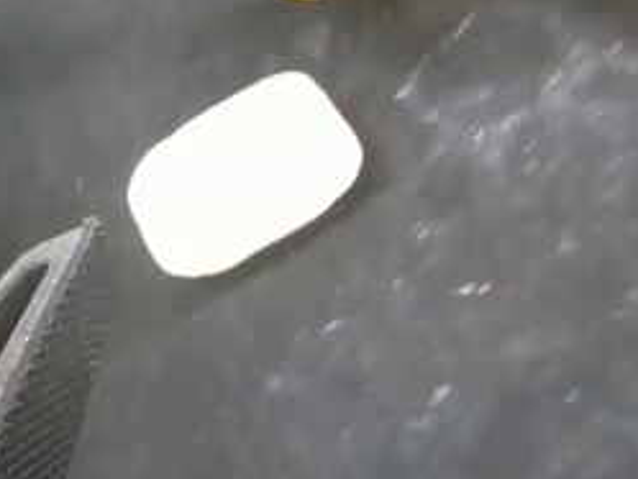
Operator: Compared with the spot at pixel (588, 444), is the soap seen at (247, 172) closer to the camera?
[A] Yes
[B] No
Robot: B
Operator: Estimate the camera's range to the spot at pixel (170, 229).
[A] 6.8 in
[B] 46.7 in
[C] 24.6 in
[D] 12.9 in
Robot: D
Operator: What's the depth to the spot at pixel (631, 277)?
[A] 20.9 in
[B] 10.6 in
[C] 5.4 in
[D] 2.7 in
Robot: B
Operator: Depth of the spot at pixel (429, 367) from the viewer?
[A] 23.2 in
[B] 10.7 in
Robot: B
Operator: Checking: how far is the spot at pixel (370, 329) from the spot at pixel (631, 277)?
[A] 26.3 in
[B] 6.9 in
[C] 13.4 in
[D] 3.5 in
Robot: D
